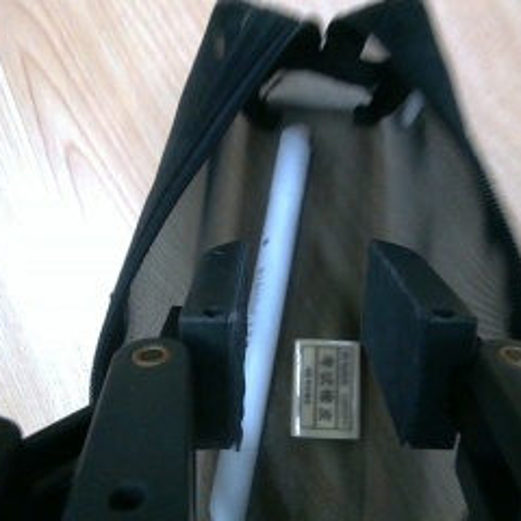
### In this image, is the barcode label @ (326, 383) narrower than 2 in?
yes

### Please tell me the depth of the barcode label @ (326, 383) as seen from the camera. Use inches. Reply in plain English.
In this image, the depth of the barcode label @ (326, 383) is roughly 6.6 in.

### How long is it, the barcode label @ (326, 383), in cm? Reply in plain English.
A ruler laid along the barcode label @ (326, 383) would read about 3.3 cm.

